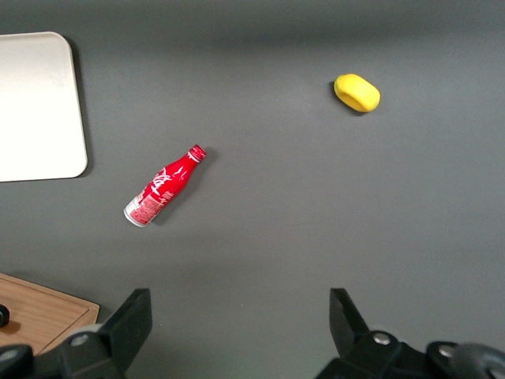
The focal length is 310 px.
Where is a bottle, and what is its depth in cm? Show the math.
Position in the image: (169, 181)
Edges: (130, 221), (202, 149)
Span in pixels = √((202 - 130)² + (221 - 149)²) = 102 px
Real span ≈ 19.4 cm
Distance = focal length · real span / span in pixels = 310 · 19.4 / 102 = 59.0 cm
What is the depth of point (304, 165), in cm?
59.1
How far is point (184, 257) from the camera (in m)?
0.618
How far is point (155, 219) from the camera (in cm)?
61.0
